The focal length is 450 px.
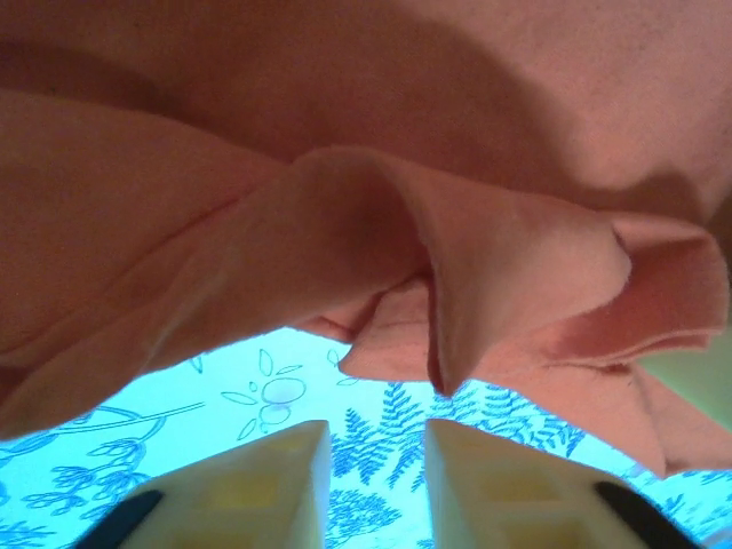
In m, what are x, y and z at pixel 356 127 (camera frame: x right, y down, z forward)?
(-0.003, -0.031, 0.094)

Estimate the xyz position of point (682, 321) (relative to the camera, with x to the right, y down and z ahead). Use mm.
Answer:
(87, 13, 122)

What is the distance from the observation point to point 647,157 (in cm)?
12.1

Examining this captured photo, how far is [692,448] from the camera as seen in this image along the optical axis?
0.243 m

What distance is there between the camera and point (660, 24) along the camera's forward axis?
4.04 inches

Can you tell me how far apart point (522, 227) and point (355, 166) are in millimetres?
35

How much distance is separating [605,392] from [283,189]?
143 mm

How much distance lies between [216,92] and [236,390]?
80 mm

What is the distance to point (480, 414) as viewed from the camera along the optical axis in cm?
17.0

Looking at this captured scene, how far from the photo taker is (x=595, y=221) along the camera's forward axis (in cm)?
10.4

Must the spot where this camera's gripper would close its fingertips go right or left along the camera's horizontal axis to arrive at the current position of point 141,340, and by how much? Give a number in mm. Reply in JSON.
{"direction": "left", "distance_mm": 44}

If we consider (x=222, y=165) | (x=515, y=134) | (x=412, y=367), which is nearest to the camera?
(x=222, y=165)

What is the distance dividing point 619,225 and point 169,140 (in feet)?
0.371

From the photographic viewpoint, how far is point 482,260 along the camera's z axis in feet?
0.269

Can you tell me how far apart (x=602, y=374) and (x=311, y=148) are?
12.6 centimetres

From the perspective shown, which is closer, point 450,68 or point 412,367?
point 450,68

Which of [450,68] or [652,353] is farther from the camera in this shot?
[652,353]

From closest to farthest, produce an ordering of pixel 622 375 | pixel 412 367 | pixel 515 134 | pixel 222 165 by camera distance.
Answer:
pixel 222 165 < pixel 515 134 < pixel 412 367 < pixel 622 375

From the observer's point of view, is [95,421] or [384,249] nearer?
[384,249]

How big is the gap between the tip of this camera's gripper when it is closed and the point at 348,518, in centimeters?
11.1

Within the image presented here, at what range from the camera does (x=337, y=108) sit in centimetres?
9.0

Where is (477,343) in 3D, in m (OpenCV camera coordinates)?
(0.021, 0.014, 0.088)

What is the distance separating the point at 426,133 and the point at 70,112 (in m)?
0.068

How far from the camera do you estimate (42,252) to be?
8.4cm

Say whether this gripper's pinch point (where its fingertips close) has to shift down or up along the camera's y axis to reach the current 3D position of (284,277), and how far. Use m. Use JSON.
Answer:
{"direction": "up", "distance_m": 0.034}

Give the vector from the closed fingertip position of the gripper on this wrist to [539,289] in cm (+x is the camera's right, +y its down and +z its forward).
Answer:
(3.5, -3.1, 0.4)

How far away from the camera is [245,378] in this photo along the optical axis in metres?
0.125
